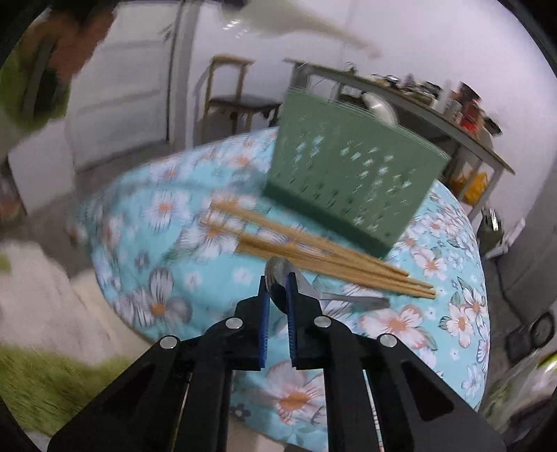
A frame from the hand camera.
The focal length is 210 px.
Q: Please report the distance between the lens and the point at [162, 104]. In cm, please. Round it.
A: about 122cm
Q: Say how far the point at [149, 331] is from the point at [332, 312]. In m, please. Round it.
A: about 0.16m
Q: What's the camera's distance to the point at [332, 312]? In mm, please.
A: about 168mm
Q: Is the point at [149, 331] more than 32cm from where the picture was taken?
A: no
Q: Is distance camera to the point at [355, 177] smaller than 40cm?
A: yes
